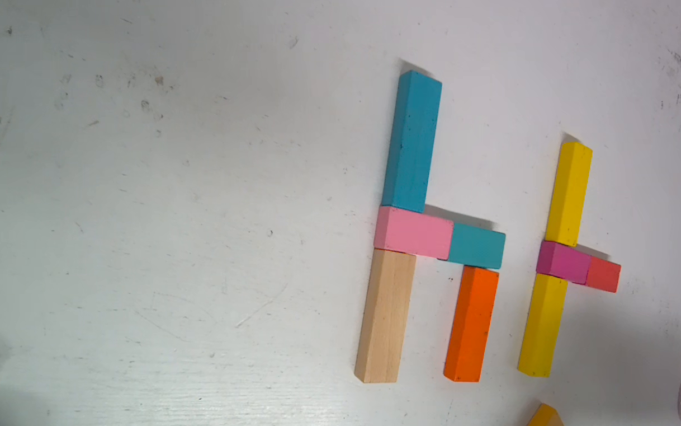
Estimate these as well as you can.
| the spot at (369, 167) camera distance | 10.6 inches. |
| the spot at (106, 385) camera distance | 7.9 inches. |
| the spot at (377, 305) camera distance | 10.2 inches. |
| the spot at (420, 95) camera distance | 10.6 inches. |
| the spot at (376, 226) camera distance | 10.7 inches. |
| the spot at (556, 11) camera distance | 13.8 inches. |
